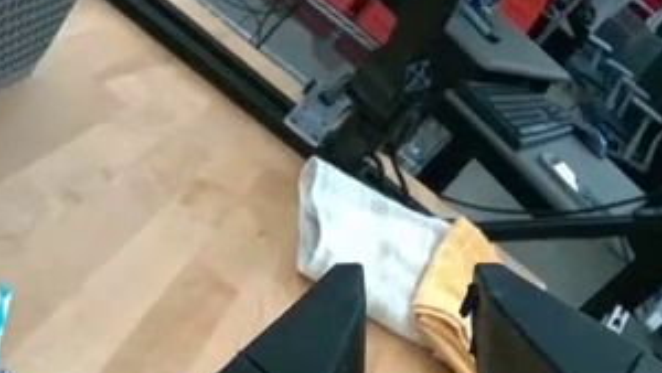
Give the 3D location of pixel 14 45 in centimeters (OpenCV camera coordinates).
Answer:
(-22.3, -10.0, 51.1)

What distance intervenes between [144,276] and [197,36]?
1.396 feet

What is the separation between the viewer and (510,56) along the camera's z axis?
1.43 metres

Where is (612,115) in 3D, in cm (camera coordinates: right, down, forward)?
(208.1, -52.2, 520.0)

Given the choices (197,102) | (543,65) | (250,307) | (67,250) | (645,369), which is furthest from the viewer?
(543,65)

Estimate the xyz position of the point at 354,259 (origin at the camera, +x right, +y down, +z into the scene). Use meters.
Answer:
(0.023, 0.070, 0.694)

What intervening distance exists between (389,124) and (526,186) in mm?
458

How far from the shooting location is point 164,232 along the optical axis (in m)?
0.59

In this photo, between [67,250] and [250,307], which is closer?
[67,250]

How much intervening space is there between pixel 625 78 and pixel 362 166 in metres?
4.89

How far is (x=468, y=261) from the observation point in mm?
787

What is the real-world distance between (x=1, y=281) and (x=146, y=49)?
403mm

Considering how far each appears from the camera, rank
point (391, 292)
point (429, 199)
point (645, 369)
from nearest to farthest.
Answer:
point (645, 369) → point (391, 292) → point (429, 199)

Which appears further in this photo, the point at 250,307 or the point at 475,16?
the point at 475,16

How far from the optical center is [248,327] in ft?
1.88

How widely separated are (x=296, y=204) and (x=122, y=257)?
25.1cm

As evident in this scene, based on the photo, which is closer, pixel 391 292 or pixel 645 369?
pixel 645 369

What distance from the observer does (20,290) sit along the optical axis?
0.46m

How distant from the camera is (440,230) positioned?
2.664 feet

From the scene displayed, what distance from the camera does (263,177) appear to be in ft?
2.50

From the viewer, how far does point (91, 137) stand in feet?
2.04

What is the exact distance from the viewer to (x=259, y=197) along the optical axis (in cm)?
72.5

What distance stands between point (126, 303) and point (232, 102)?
37.8cm
